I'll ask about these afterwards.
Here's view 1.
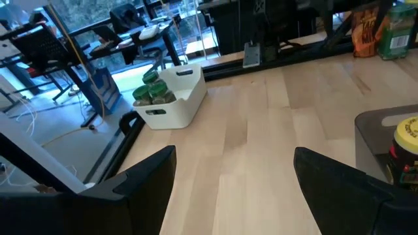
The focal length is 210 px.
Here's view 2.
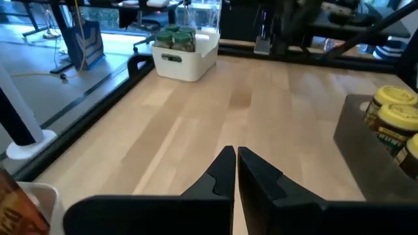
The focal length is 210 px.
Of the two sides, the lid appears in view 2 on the right.
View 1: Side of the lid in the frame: right.
